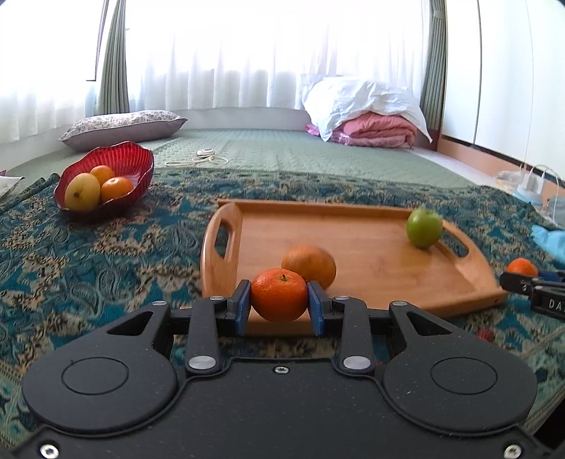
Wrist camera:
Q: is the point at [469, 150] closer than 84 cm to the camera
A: no
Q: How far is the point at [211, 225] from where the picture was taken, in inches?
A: About 11.8 in from the camera.
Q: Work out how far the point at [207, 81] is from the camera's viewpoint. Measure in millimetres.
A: Roughly 1460 mm from the viewpoint.
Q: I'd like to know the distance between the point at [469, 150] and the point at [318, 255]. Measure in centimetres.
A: ~155.8 cm
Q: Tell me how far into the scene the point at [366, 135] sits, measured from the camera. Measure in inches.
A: 50.7 in.
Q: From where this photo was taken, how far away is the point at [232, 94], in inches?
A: 59.8 in.
